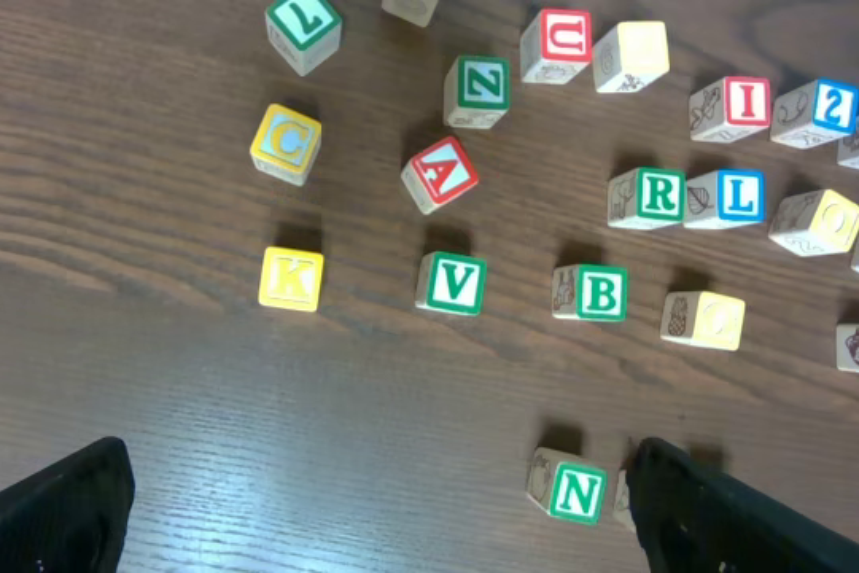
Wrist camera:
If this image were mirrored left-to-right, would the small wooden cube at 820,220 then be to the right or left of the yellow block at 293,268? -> Left.
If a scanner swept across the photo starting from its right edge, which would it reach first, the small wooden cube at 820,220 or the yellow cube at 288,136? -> The small wooden cube.
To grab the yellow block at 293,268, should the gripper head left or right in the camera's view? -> Left.
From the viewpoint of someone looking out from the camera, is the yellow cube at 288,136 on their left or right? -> Left.
